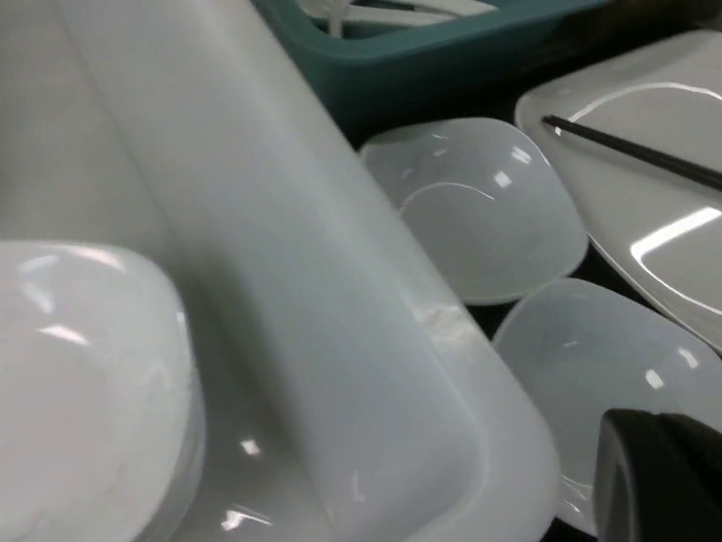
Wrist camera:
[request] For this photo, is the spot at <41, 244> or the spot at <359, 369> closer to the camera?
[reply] the spot at <359, 369>
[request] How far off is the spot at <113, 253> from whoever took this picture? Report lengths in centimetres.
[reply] about 25.9cm
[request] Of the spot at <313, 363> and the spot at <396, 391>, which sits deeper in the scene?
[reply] the spot at <313, 363>
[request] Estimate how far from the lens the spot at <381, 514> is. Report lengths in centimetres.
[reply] about 24.4cm
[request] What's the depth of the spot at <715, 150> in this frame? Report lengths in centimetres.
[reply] about 46.8cm
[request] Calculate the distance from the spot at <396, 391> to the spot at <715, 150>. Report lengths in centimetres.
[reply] about 37.6cm
